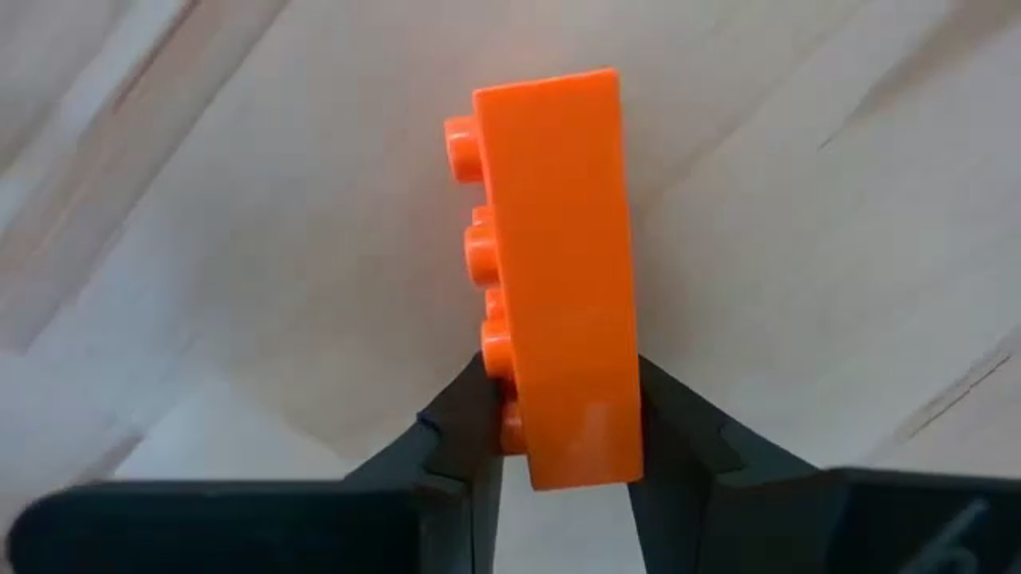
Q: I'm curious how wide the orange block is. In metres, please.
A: 0.024 m
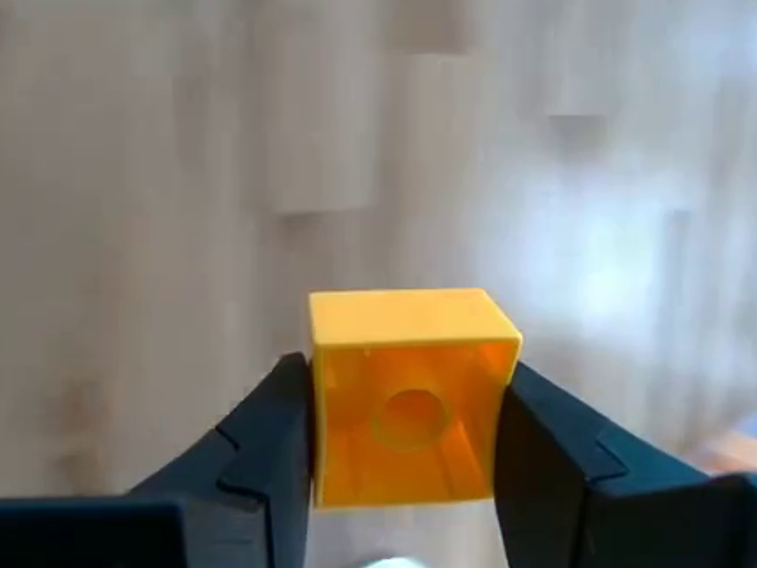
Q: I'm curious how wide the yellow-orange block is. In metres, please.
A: 0.029 m
